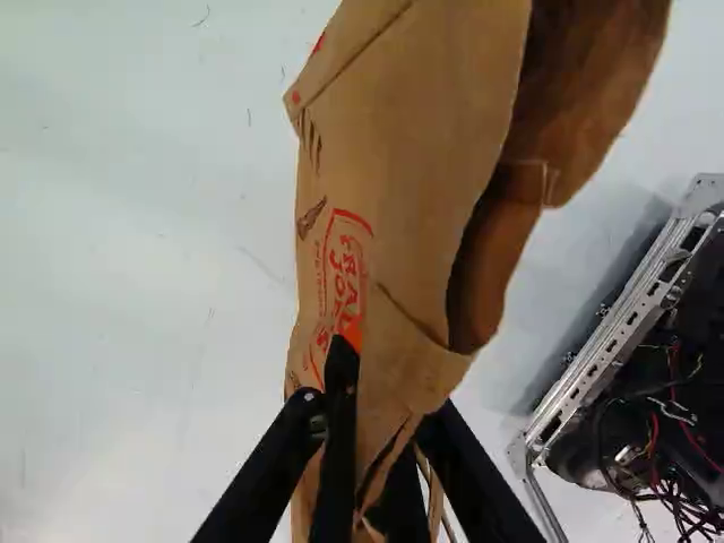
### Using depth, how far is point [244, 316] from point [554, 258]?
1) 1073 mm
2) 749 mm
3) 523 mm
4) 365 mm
3

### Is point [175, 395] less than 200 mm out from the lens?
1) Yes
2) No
2

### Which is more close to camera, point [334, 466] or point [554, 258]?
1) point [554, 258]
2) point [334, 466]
2

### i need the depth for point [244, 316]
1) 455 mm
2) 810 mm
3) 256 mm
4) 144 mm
1

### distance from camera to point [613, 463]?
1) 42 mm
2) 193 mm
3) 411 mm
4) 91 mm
3

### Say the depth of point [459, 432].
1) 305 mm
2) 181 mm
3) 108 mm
3

